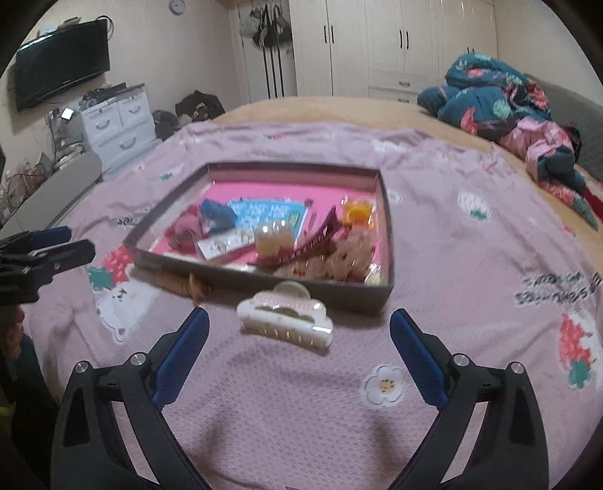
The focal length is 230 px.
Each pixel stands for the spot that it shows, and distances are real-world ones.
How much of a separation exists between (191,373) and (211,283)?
0.091 meters

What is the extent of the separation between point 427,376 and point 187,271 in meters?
0.214

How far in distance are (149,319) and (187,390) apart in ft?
0.292

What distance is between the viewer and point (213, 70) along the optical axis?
6.792 feet

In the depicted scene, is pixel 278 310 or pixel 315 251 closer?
pixel 278 310

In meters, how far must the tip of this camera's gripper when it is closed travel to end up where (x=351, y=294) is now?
0.062

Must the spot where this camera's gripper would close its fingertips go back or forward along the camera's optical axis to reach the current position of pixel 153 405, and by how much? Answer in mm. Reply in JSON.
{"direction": "back", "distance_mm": 86}

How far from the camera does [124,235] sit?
0.986 feet

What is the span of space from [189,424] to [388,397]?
0.148 m

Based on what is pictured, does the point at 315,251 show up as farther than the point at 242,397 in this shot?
Yes

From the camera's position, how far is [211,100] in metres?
1.863

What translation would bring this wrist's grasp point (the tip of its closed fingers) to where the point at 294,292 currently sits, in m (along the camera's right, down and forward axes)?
(-0.005, -0.001, 0.052)

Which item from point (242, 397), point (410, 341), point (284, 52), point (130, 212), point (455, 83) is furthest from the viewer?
point (284, 52)

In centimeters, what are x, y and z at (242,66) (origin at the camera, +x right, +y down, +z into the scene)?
(-81.1, -259.5, 248.3)

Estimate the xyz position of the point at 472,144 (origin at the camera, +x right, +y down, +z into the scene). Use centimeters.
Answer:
(63.5, -37.7, 60.9)

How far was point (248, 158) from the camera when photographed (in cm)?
43.4

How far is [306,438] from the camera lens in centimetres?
11.6

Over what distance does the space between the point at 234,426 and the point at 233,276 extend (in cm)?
12.5

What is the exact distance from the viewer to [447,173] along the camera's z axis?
0.370 m

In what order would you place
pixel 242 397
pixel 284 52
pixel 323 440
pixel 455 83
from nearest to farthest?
pixel 323 440, pixel 242 397, pixel 455 83, pixel 284 52

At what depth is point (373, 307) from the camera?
0.186 metres

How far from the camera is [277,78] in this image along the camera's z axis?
2581 millimetres

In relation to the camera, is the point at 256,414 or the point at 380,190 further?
the point at 380,190

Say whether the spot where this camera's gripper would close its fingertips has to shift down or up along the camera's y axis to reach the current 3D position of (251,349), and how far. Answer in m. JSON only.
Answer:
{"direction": "down", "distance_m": 0.045}

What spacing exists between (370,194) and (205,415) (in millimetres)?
344

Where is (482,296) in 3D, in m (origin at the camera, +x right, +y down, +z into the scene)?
(0.190, 0.051, 0.181)

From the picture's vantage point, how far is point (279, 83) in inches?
104.08
